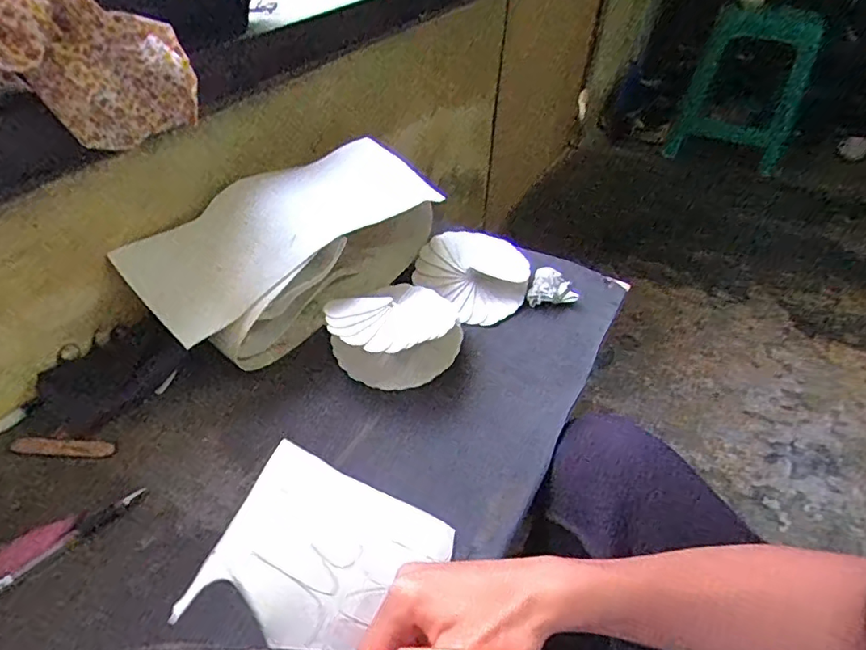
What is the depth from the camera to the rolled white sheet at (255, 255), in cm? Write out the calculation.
Opposite edges: (162, 325), (426, 178)
True size across the line of sight ≈ 34.7 cm
Apparent size = √((426 − 162)² + (325 − 178)²) = 302 px
Focal length ≈ 550 px
Distance = focal length × true size ÷ apparent size = 550 × 34.7 ÷ 302 = 63.2 cm
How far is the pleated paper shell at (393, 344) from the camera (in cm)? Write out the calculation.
Opposite edges: (327, 331), (463, 331)
True size across the line of sight ≈ 14.5 cm
Apparent size = 463 − 327 = 136 px
Distance = focal length × true size ÷ apparent size = 550 × 14.5 ÷ 136 = 58.6 cm
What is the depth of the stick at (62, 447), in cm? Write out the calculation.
Opposite edges: (10, 445), (115, 451)
True size across the line of sight ≈ 9.5 cm
Apparent size = √((115 − 10)² + (451 − 445)²) = 105 px
Distance = focal length × true size ÷ apparent size = 550 × 9.5 ÷ 105 = 49.8 cm
